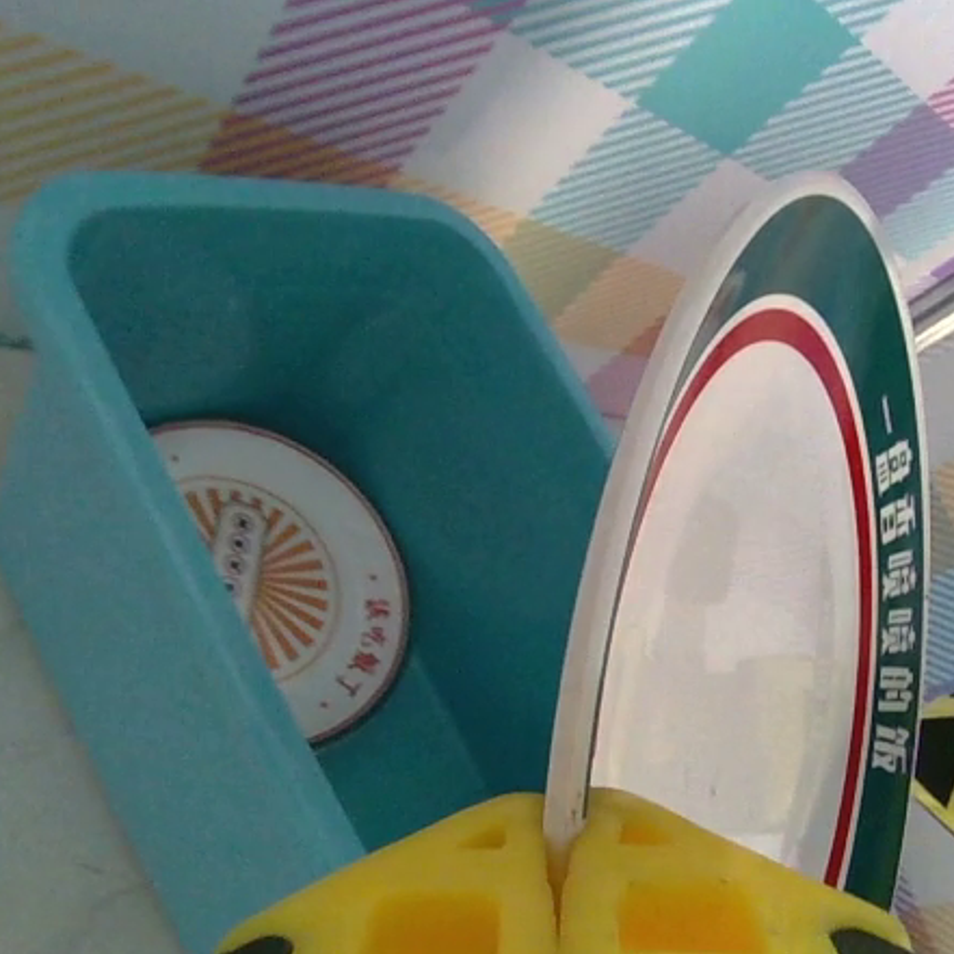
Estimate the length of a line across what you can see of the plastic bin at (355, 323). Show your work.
True span ≈ 26.0 cm
Opposite edges: (27, 620), (561, 353)
Span in the image = √((561 - 27)² + (620 - 353)²) = 597 px
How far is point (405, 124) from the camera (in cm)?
39.7
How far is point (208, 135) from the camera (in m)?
0.37
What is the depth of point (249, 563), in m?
0.42
